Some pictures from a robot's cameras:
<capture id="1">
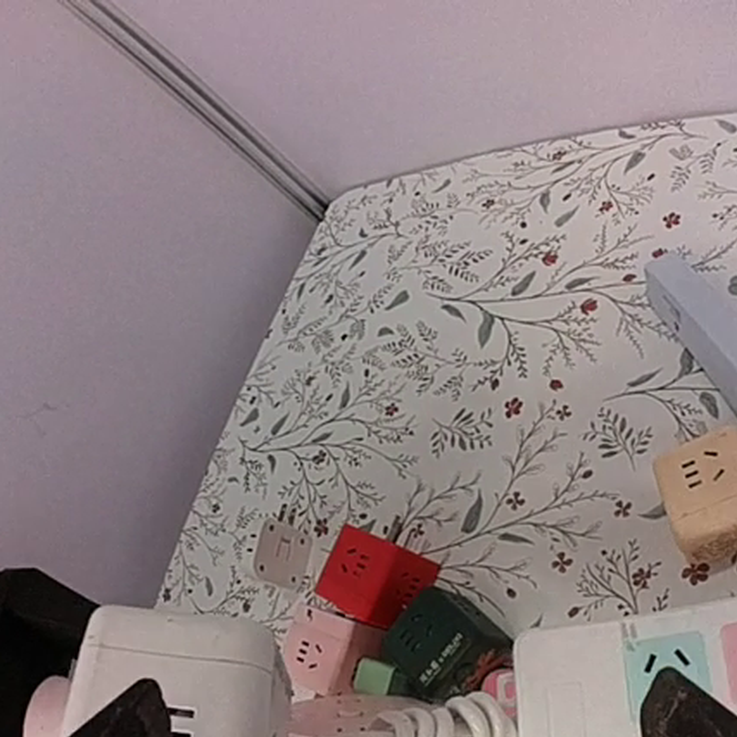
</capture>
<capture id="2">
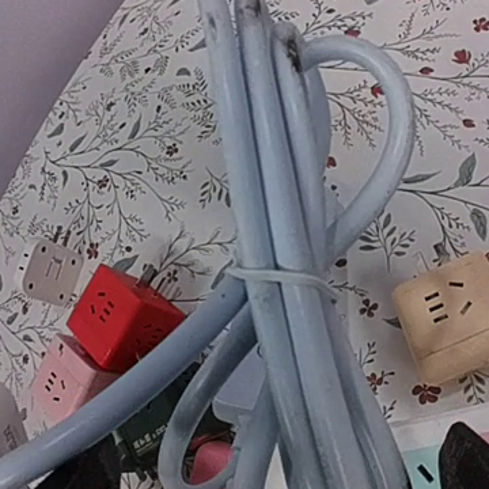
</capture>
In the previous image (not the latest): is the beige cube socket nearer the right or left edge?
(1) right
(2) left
1

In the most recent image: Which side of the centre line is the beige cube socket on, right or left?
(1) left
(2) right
2

